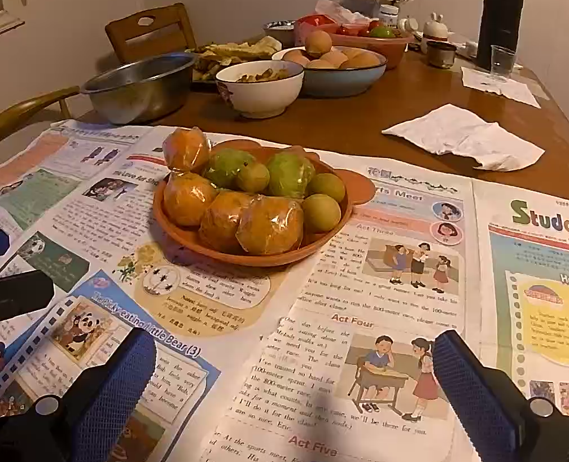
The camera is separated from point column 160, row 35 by 116.1 centimeters.
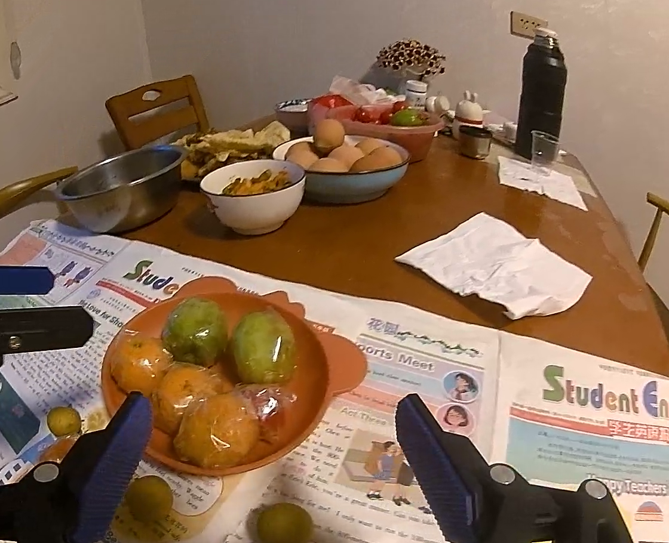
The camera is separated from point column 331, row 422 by 20.5 centimeters.
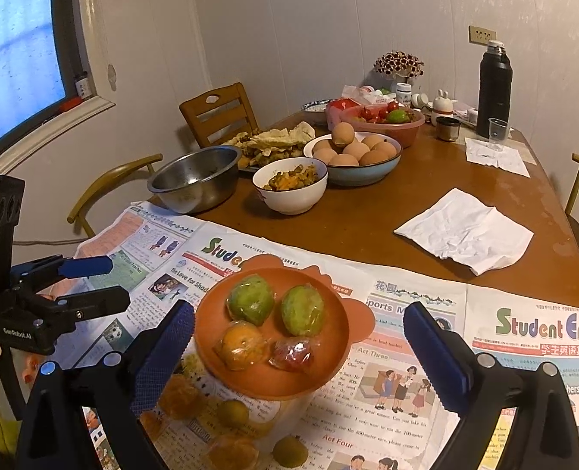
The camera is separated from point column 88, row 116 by 75.5 centimeters.
